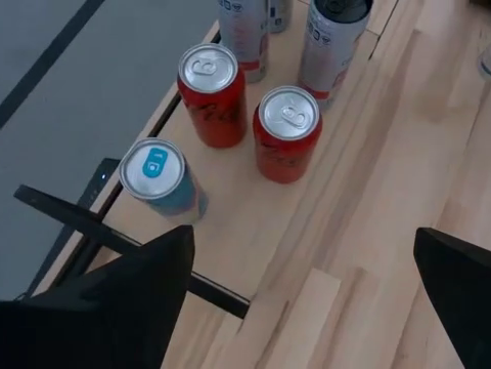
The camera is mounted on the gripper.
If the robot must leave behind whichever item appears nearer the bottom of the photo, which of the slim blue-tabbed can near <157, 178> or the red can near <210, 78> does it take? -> the red can
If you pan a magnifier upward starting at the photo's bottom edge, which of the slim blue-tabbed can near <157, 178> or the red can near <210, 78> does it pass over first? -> the slim blue-tabbed can
